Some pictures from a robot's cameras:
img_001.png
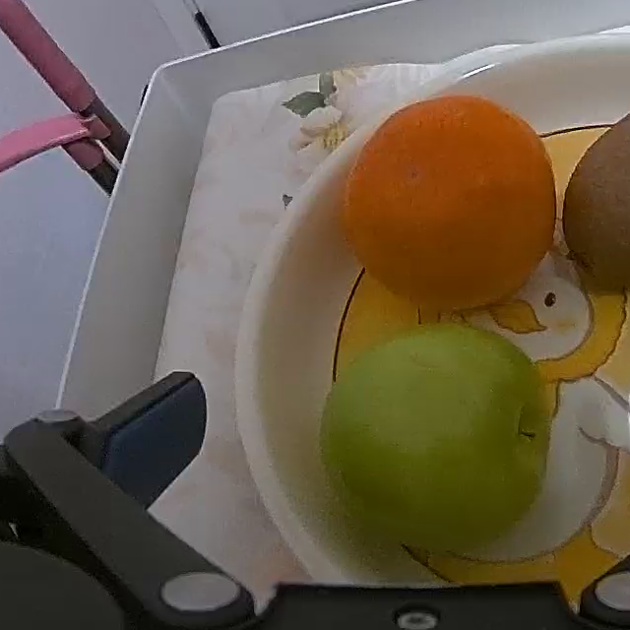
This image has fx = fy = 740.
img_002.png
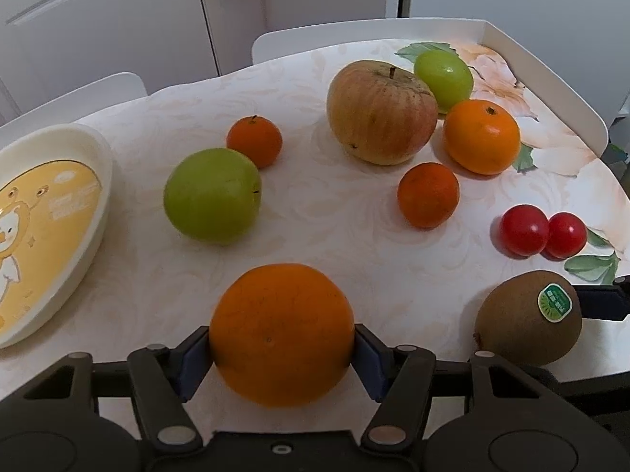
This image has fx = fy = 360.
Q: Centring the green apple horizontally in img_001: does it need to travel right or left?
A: Left
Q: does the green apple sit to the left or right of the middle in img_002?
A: Left
